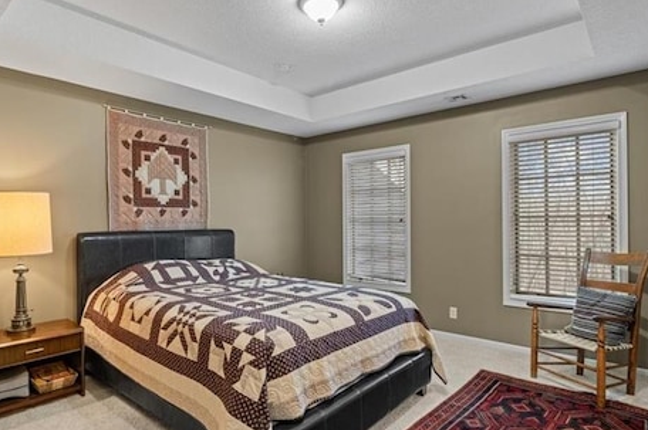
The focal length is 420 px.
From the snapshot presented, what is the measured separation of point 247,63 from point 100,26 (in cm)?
127

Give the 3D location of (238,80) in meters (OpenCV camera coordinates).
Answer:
(-0.83, -1.29, 4.01)

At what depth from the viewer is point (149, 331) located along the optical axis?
254 centimetres

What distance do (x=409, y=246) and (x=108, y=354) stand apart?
10.6ft

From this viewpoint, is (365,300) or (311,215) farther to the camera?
(311,215)

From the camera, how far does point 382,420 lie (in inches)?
106

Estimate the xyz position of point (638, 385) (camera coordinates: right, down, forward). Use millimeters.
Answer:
(2309, 1266, 3368)

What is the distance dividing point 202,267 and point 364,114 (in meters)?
2.37

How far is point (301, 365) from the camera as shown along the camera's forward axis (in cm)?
207

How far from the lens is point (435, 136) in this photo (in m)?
4.66

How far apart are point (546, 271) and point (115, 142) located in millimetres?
4068

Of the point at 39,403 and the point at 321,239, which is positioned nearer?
the point at 39,403

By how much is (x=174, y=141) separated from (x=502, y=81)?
9.96ft

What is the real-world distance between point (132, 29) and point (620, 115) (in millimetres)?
3913

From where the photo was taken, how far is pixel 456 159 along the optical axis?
14.8 ft

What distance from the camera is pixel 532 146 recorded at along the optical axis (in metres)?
4.13

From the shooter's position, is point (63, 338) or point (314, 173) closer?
point (63, 338)

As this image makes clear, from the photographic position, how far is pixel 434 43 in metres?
3.61

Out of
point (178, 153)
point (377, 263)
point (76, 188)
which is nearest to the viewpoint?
point (76, 188)

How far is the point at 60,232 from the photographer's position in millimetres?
3280

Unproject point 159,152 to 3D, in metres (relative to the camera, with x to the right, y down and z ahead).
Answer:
(-1.61, -0.61, 4.01)

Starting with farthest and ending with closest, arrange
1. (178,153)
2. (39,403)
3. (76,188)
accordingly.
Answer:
(178,153) > (76,188) > (39,403)

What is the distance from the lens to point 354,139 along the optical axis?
534cm
